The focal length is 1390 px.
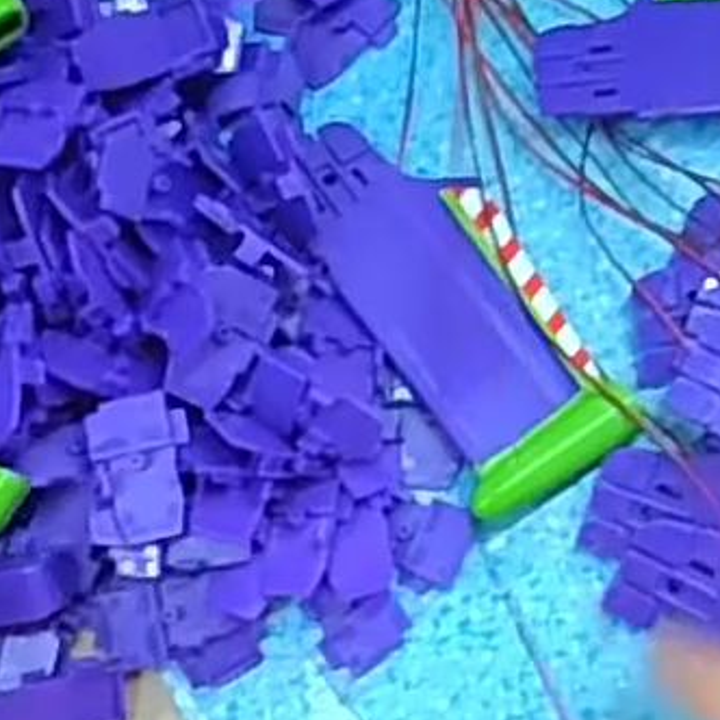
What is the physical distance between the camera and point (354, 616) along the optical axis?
10.78 inches

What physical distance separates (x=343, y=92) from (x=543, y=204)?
0.050 m

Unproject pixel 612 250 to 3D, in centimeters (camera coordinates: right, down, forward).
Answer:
(5.3, -2.3, 28.8)

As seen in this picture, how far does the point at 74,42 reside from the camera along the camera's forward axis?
0.276 metres

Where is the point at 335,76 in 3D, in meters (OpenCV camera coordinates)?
(-0.005, -0.062, 0.302)

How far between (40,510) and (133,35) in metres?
0.095

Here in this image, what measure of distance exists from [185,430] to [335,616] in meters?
0.048

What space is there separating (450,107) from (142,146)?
0.067 metres

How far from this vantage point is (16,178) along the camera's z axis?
0.259 m

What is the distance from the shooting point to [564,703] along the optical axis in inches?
10.70

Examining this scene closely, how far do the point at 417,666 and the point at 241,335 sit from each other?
0.073 meters

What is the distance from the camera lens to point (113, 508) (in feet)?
0.859

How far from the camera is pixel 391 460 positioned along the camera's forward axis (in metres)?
0.275

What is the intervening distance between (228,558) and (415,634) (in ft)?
0.129

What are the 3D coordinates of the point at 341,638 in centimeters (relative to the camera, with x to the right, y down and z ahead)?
(-0.3, 5.4, 27.3)

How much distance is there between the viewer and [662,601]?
10.45 inches

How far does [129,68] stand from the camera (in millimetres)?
279

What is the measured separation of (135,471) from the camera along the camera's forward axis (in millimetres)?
262
